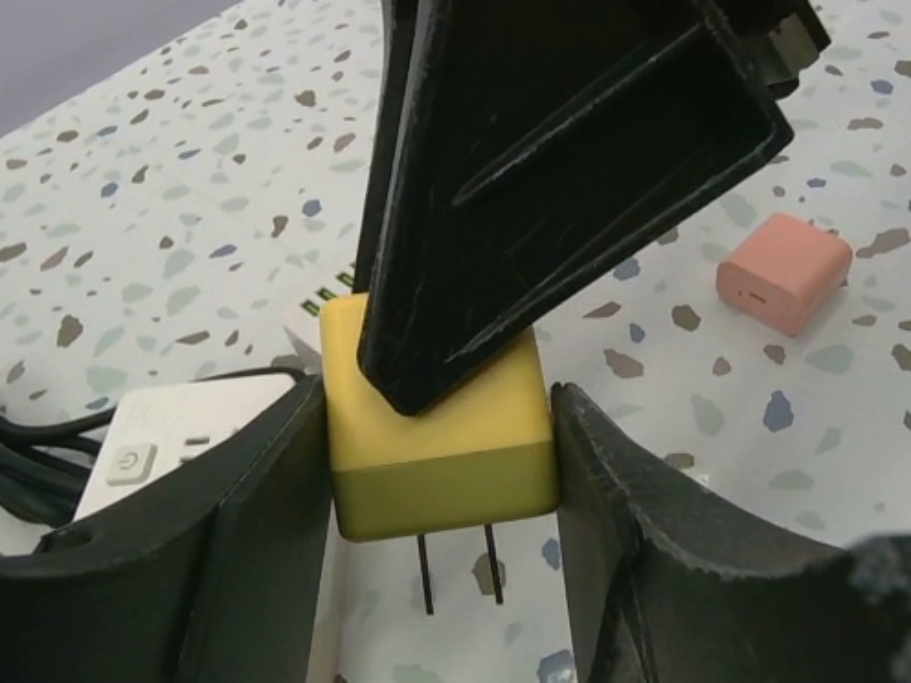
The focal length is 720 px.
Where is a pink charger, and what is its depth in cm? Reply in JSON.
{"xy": [781, 272], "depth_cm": 30.5}
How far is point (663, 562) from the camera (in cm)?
6.2
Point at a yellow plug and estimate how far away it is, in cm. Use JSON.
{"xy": [438, 447], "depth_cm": 12.3}
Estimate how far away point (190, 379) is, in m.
0.351
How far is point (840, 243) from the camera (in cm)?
31.2
